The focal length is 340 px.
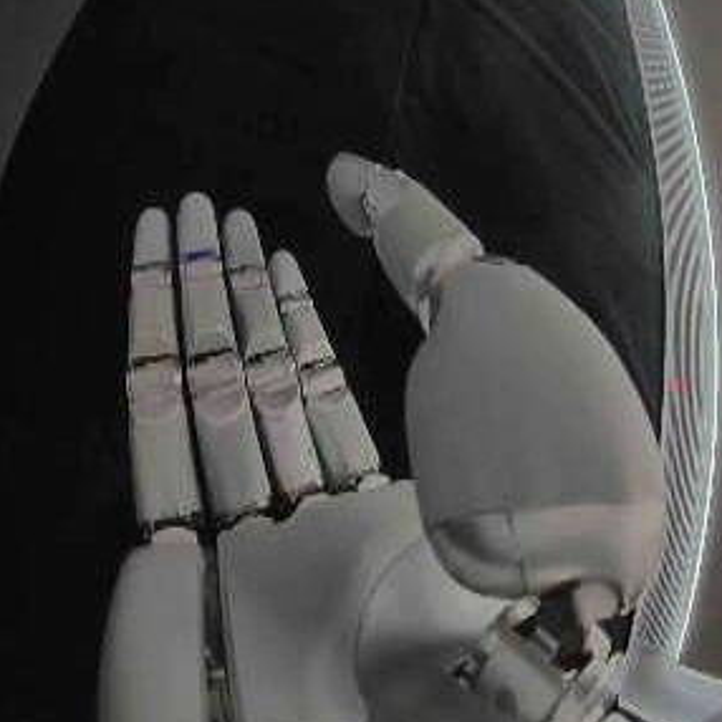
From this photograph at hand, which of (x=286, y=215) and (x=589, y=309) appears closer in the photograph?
(x=286, y=215)

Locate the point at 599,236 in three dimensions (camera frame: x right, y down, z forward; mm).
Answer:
(727, -283, 849)

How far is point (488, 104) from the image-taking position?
69.6 cm

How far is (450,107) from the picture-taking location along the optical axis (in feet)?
2.148

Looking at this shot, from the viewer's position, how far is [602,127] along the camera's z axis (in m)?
0.892

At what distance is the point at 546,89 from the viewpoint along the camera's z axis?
0.783 metres

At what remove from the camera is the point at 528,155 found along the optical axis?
2.436 ft

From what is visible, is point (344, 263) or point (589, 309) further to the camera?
point (589, 309)

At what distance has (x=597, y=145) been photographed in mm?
872

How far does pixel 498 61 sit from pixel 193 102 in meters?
0.764

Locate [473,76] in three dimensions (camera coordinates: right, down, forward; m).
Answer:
(0.272, -0.550, 0.680)

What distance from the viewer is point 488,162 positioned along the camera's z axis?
69.2cm

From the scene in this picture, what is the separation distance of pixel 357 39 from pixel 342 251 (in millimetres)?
375

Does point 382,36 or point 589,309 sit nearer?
point 382,36

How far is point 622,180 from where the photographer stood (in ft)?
3.035

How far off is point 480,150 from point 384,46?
289 millimetres

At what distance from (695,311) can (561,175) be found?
0.836 meters

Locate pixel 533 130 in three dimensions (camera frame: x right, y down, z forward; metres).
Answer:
(0.467, -0.488, 0.752)

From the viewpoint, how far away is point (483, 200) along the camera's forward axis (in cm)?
68.5

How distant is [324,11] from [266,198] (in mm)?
361

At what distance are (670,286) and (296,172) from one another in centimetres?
139.3
